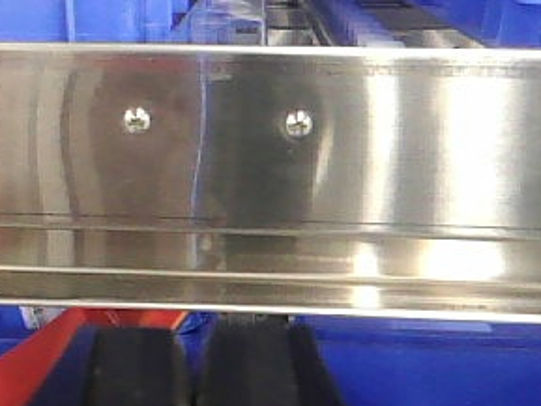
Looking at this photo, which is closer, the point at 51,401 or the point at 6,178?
the point at 51,401

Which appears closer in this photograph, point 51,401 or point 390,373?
point 51,401

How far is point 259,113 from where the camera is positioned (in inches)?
12.51

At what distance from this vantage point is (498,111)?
0.316 metres

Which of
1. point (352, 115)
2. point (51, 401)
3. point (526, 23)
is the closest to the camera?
point (51, 401)

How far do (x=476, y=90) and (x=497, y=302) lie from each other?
0.077m

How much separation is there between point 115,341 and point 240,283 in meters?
0.234

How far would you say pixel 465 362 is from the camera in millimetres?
901

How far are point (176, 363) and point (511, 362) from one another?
0.840m

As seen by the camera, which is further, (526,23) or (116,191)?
(526,23)

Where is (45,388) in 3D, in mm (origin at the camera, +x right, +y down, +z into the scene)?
(-24, 20, 100)

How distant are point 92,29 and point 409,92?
11.8cm

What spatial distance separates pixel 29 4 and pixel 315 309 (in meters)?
0.154

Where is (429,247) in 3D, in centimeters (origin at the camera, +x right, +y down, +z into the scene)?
(5.5, 1.5, 33.3)

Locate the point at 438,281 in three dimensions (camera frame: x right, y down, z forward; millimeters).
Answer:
(58, 27, 338)

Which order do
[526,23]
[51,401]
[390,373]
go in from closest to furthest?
[51,401], [526,23], [390,373]

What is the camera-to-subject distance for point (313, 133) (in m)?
0.320

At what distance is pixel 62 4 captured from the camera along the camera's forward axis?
0.334 m

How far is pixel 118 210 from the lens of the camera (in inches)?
13.01

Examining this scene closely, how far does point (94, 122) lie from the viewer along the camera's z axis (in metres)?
0.318

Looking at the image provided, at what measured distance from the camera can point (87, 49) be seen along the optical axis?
12.21 inches

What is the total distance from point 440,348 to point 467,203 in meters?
0.579

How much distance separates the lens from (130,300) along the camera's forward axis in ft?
1.114
